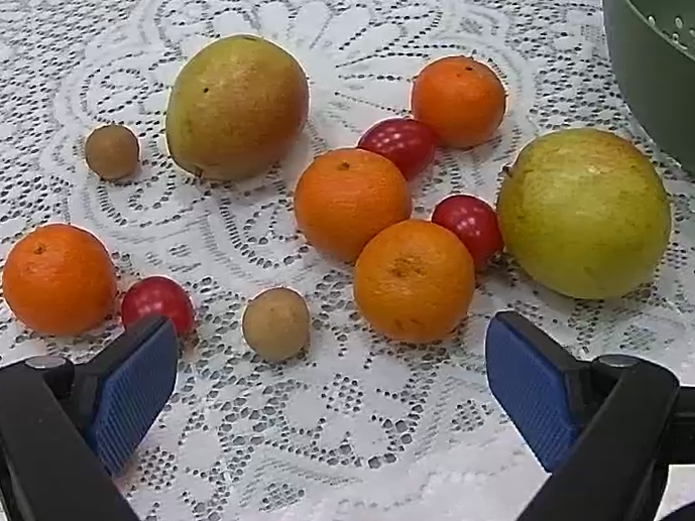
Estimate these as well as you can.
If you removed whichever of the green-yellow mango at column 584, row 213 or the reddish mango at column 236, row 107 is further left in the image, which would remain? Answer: The green-yellow mango
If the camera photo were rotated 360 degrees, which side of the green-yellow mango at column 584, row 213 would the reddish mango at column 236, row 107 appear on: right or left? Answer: Left
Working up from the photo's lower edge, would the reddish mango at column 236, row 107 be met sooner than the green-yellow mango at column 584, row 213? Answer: No
